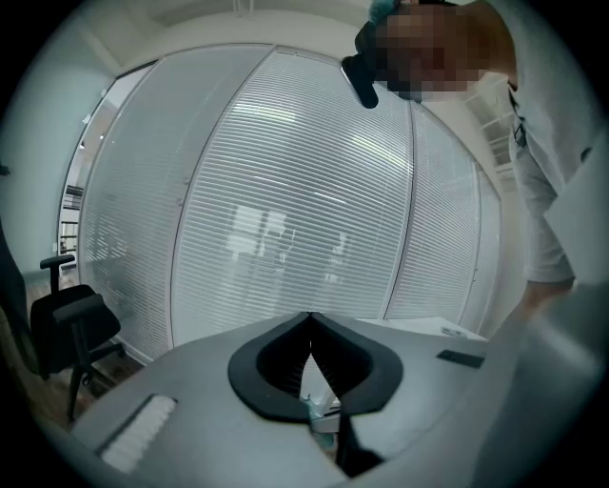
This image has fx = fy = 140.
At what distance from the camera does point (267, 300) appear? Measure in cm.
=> 59.9cm
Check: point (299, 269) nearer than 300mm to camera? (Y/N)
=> N
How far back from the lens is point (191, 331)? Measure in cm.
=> 53.1cm
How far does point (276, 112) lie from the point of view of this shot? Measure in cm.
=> 56.5cm
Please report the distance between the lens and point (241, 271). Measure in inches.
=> 22.7in
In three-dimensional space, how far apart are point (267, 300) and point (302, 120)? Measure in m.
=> 0.879m
